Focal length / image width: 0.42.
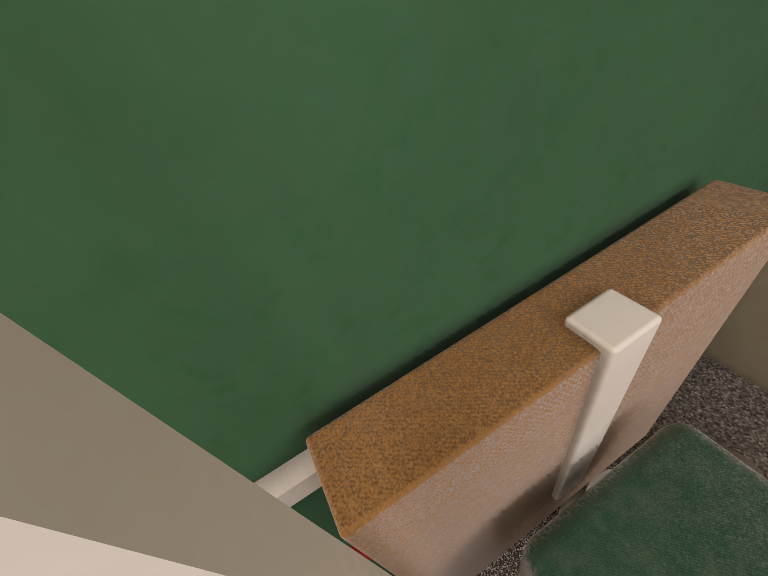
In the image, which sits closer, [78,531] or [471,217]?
[78,531]

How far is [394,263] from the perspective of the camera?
515 millimetres

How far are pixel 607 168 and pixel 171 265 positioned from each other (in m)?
0.74

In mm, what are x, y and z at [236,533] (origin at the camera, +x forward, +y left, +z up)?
(131, 57, -94)

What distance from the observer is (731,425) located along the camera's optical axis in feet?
5.93

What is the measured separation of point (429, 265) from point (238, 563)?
18.51 inches

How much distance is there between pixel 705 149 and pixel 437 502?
97.2cm

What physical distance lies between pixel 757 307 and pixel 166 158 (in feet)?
8.30

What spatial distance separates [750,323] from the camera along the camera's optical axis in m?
1.79

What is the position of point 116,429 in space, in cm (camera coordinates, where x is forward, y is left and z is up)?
(10.0, 7.8, -4.1)

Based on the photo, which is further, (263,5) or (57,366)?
(263,5)

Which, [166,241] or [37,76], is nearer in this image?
[37,76]

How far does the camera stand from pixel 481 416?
54.2cm

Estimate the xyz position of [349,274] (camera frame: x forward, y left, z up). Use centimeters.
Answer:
(48.5, 4.9, 1.9)

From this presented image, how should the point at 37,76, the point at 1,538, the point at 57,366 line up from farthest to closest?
the point at 37,76 > the point at 57,366 > the point at 1,538

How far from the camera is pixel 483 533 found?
0.91 m

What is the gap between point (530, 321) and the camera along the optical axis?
649 mm

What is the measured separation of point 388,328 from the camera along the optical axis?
58.9 centimetres

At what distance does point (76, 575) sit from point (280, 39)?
14.51 inches

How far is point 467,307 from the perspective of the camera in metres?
0.67

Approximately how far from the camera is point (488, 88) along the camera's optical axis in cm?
43.3

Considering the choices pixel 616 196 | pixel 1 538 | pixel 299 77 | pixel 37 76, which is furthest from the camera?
pixel 616 196

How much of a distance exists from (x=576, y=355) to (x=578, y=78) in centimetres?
43.0
